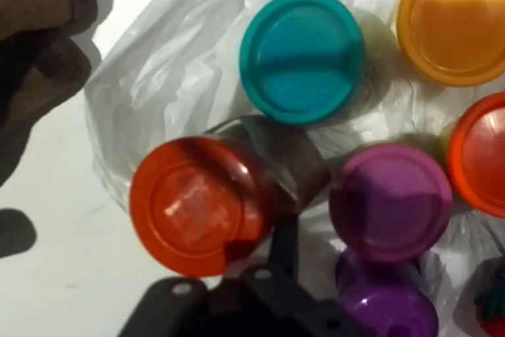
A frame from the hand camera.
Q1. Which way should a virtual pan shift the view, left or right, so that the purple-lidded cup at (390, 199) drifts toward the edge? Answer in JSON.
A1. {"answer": "left"}

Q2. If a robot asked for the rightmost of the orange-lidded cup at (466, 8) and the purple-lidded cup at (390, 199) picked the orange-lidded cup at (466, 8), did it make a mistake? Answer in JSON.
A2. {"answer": "no"}

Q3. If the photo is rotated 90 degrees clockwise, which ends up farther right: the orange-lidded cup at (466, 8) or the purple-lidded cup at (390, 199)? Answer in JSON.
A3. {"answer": "the orange-lidded cup"}

